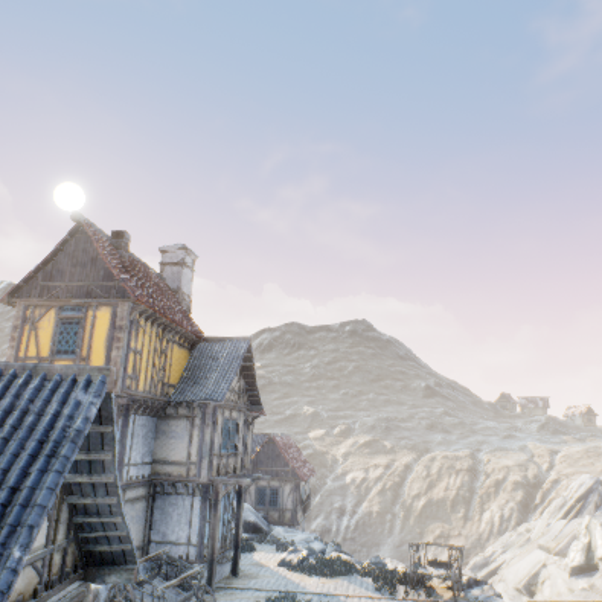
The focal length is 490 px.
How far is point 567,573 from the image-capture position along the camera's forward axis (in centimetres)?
3658

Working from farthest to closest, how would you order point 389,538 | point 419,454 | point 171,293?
point 419,454 → point 389,538 → point 171,293

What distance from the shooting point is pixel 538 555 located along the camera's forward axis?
40.9m

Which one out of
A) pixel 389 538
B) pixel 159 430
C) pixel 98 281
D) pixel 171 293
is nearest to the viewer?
pixel 98 281

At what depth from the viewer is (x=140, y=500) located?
1825 cm

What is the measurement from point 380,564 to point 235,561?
6.71 m

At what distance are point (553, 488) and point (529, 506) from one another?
4053 millimetres

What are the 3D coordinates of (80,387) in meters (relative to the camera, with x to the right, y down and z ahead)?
(-2.74, 1.10, 6.12)

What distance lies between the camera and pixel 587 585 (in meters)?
34.2

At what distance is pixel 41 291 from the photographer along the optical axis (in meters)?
17.2

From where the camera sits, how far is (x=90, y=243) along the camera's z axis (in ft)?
57.3

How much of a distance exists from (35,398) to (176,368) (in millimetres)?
14371

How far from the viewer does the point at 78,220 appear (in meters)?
17.1

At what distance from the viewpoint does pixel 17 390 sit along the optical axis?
601 cm

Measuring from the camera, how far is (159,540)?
18826 millimetres

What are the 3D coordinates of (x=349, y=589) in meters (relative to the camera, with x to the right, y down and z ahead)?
(1.94, 11.48, 18.88)

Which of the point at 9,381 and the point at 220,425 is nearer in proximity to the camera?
the point at 9,381

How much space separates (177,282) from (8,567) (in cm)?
2022

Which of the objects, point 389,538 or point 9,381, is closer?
point 9,381

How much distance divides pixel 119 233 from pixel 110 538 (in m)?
13.7

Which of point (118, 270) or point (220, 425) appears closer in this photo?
point (118, 270)

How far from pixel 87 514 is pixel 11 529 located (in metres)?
2.96

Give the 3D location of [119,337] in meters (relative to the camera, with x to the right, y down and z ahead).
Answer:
(-5.93, 1.25, 16.17)
